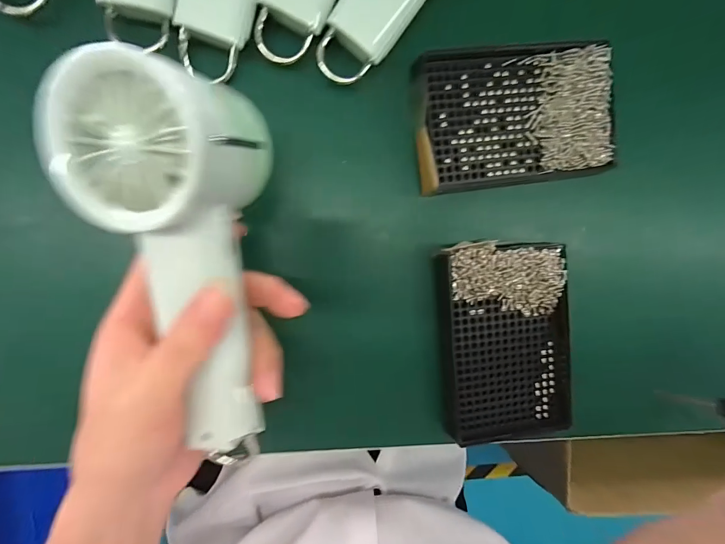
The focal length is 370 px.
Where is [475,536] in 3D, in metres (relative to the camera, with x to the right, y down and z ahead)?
(0.103, 0.240, 0.336)

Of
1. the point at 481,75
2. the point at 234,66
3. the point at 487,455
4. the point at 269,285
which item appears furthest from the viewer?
the point at 487,455

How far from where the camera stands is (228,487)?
1.084 feet

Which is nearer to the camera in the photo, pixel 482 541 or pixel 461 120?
pixel 461 120

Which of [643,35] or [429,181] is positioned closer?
[429,181]

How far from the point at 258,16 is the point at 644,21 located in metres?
0.532

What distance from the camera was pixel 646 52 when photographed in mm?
503

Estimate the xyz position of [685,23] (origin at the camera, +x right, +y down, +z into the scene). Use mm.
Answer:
(394, -303, 450)

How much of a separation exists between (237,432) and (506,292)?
19.3 cm

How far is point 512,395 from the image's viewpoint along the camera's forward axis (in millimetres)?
276

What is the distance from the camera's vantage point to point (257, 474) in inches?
12.79

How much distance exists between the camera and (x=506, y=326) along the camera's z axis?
0.271 m

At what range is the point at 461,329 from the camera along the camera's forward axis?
26.6cm

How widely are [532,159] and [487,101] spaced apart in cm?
5.2

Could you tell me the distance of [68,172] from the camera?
0.467 feet

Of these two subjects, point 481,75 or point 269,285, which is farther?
point 481,75

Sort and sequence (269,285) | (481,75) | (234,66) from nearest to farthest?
(269,285) < (234,66) < (481,75)

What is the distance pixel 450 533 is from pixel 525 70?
38.9 cm

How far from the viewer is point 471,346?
26.8cm

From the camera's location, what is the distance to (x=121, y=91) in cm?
13.1

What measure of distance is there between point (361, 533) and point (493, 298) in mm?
232

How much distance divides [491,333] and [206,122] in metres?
0.226

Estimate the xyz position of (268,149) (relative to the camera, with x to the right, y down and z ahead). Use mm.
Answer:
(-46, -60, 181)
